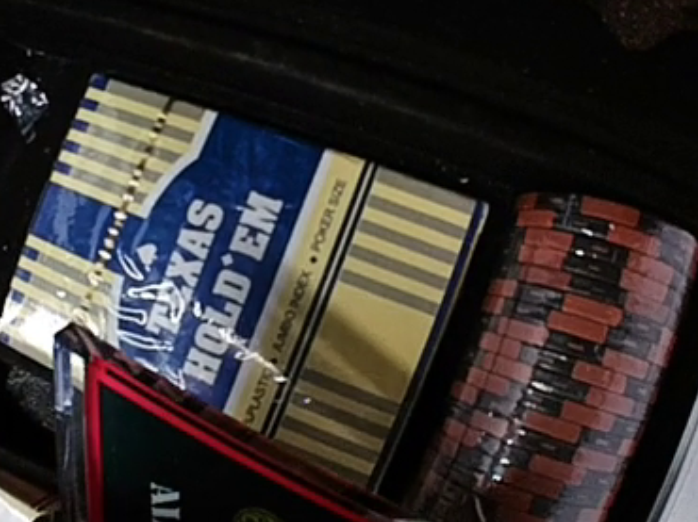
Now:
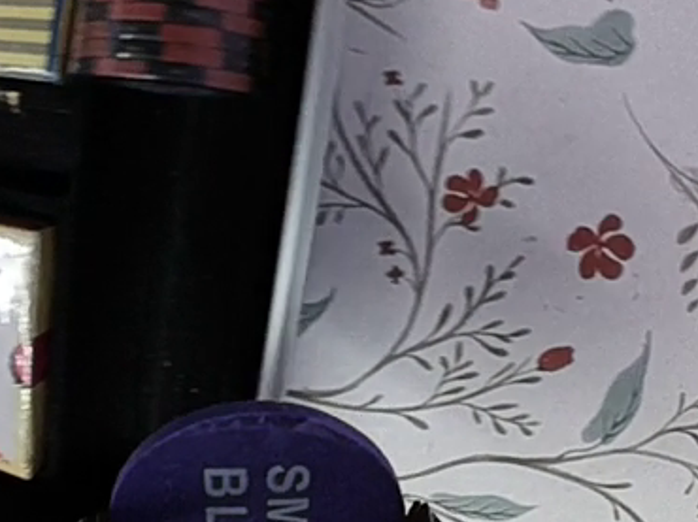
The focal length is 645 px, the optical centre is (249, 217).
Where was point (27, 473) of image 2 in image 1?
out of view
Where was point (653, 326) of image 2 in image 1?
out of view
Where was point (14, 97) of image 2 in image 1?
hidden
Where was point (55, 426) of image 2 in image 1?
out of view
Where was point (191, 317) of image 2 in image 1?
out of view
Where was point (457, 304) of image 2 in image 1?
out of view
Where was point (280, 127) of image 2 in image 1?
out of view
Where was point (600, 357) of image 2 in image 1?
out of view
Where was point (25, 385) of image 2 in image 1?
out of view
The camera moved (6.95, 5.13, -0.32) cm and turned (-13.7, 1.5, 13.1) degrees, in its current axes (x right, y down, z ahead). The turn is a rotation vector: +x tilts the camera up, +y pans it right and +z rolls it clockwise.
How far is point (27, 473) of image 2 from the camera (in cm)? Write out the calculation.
Match in image 1: out of view, so can't triangulate
Depth by eye: about 14.5 cm
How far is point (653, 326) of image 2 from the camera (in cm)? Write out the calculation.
Match in image 1: out of view, so can't triangulate
Depth by eye: about 13.8 cm
